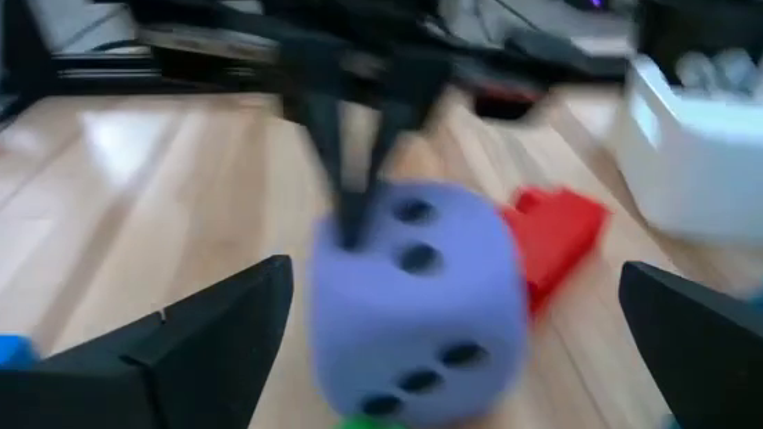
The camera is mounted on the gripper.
**To get my fingers lined up with the purple die located at (420, 327), which way and how far do I move sideways?**
9 mm to the left

**How much further along its pointing direction must the tool tip go to reach the level of the purple die located at (420, 327)?**
approximately 27 mm

